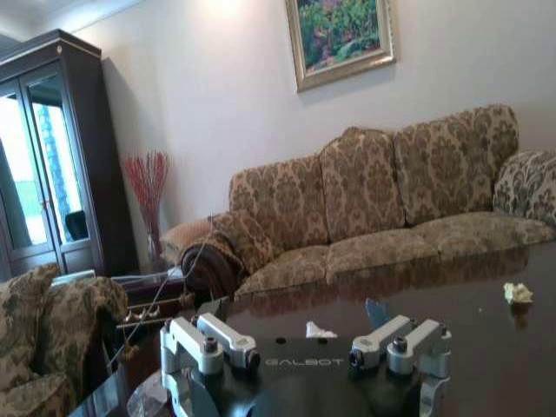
Question: In this picture, how far from the camera is the spot at pixel x=322, y=136?
Answer: About 2.31 meters.

Question: Please tell me the depth of the spot at pixel x=316, y=212 as seen from the camera.
Answer: About 2.03 meters.

Question: Please report the distance between the lens and the spot at pixel x=318, y=157.
Answer: About 2.11 meters.

Question: Is the spot at pixel x=403, y=111 farther from the camera than the spot at pixel x=141, y=107, or is it the other way around?
Answer: The spot at pixel x=141, y=107.

